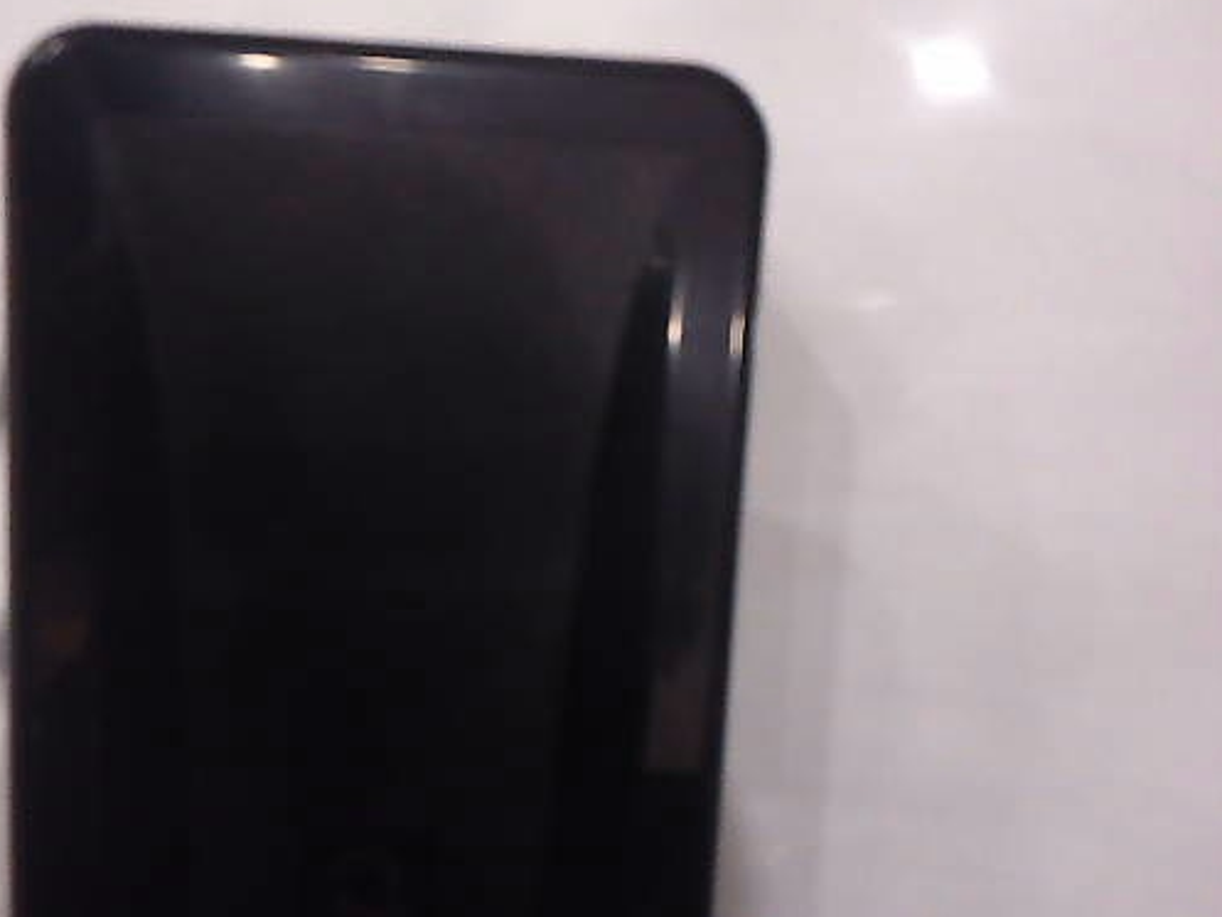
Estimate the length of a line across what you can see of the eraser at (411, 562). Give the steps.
Actual size ≈ 4.4 cm
Edge pixels: (11, 562), (733, 562)
Apparent size = 733 - 11 = 722 px
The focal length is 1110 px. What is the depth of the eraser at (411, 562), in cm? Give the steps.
Depth = focal length · actual size / apparent size = 1110 · 4.4 / 722 = 6.8 cm
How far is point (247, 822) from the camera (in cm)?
7.1
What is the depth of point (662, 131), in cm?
6.6
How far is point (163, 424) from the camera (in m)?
0.067
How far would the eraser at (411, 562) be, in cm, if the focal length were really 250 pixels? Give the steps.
Depth = focal length · actual size / apparent size = 250 · 4.4 / 722 = 1.5 cm
